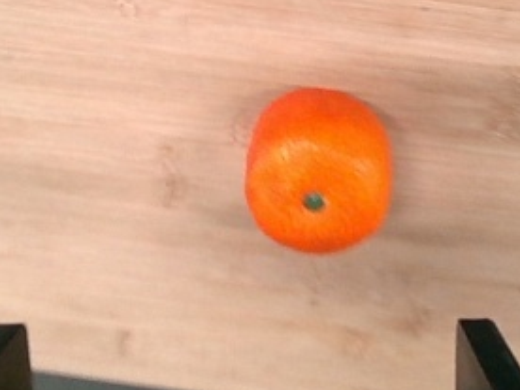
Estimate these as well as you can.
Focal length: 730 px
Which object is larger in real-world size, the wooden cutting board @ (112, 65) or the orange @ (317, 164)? the wooden cutting board
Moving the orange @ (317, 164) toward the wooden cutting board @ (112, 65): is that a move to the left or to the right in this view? left
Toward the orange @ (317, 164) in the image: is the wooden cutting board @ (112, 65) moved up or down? down
